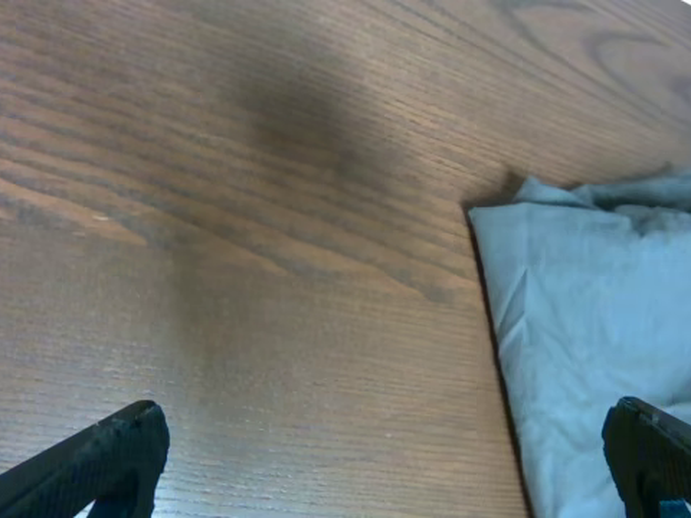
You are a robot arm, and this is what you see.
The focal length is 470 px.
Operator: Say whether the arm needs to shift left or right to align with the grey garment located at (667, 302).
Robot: Right, judging by the image.
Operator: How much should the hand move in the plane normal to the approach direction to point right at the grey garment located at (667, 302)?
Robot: You'd move 21.6 cm to the right and 11.6 cm down.
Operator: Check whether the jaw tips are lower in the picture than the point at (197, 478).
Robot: No.
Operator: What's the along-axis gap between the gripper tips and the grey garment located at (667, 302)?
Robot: 23.8 cm ahead.
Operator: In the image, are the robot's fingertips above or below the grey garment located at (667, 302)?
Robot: In the image, the robot's fingertips are below the grey garment located at (667, 302).
